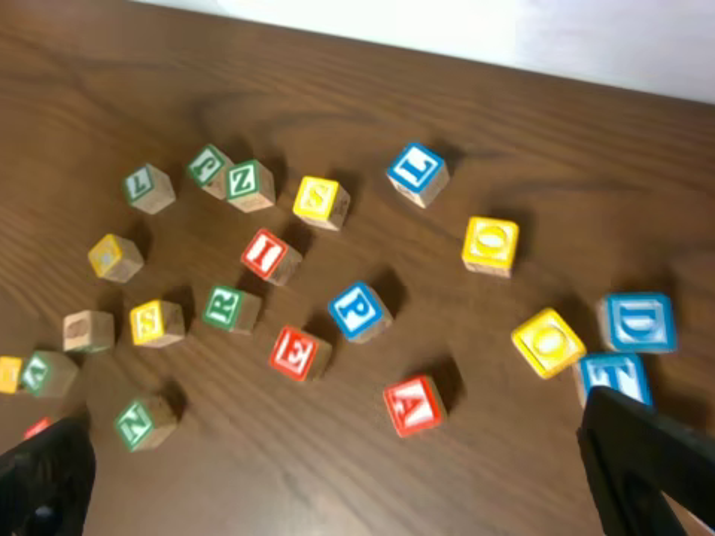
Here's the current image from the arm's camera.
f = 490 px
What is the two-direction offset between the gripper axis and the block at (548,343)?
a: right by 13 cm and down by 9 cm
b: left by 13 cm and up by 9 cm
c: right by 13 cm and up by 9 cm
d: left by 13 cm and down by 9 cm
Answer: a
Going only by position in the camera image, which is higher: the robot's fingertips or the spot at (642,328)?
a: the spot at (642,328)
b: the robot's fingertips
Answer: a
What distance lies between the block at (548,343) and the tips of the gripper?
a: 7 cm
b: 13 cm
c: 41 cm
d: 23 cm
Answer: d
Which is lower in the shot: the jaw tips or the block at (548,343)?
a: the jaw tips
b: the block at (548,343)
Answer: a
